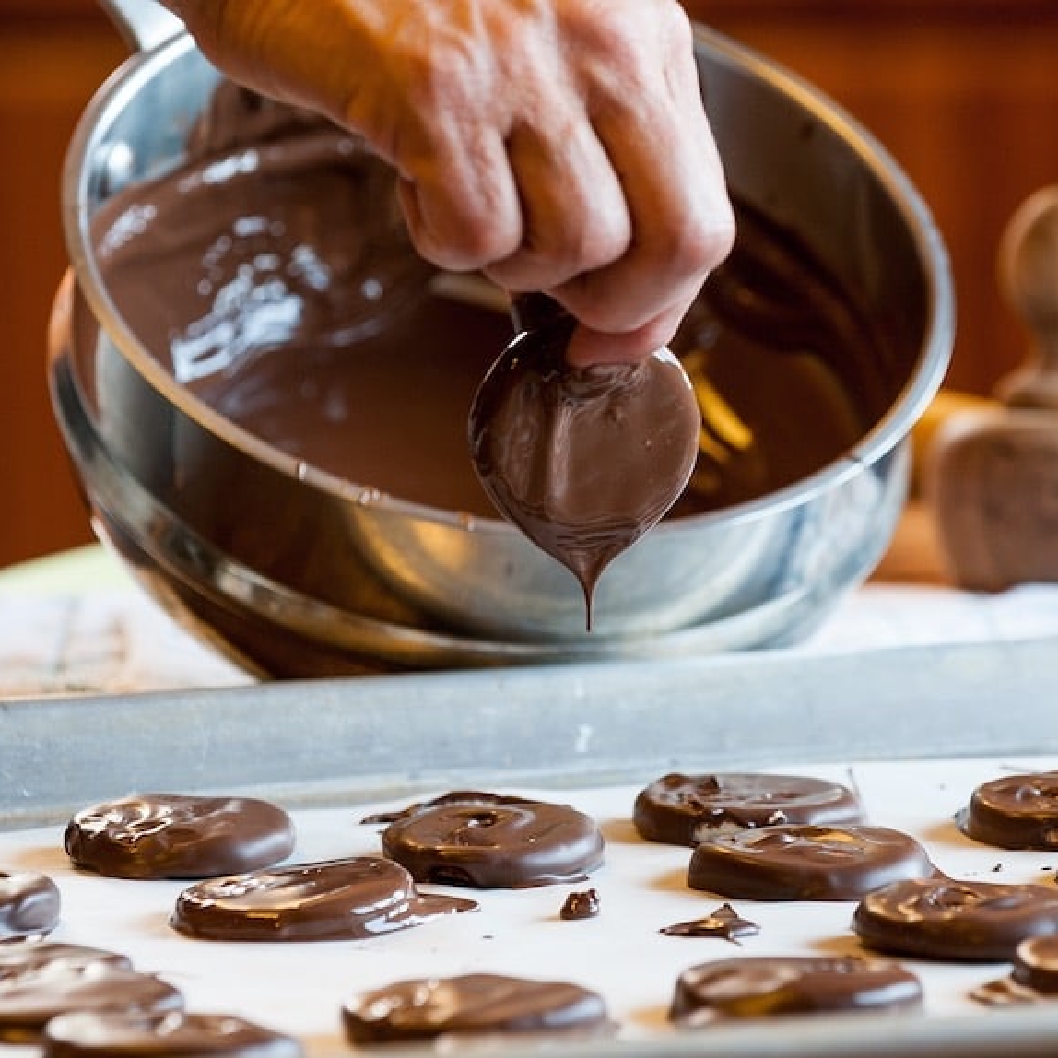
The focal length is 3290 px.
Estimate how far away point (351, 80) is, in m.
0.61
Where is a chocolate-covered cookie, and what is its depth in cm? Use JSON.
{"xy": [305, 900], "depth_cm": 61.0}
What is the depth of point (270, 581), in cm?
74.1
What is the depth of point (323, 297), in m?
0.86
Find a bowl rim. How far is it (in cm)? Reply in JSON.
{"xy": [378, 496], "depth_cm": 72.0}
